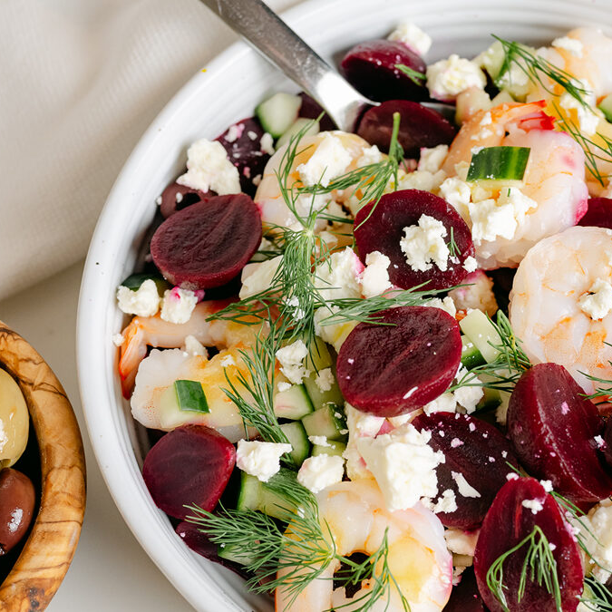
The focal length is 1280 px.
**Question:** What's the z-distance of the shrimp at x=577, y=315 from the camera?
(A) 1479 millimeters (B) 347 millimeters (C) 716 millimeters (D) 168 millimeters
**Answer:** B

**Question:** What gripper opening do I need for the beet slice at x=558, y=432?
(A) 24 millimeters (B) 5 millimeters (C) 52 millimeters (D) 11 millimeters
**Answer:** A

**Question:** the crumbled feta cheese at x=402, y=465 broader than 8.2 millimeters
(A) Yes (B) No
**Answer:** A

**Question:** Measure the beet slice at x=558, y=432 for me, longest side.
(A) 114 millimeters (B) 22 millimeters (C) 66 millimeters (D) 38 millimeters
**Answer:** D

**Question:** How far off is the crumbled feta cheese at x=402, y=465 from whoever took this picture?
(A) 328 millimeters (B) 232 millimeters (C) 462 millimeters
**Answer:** A

